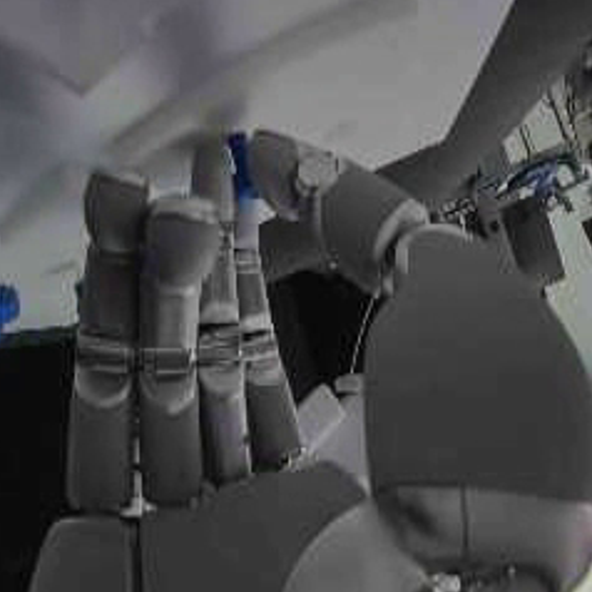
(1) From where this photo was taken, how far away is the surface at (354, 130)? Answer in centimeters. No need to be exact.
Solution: about 16 cm
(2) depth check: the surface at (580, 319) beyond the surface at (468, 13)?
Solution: yes
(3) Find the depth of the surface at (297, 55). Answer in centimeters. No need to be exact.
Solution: about 9 cm
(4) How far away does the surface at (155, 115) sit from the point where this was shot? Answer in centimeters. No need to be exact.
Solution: about 10 cm
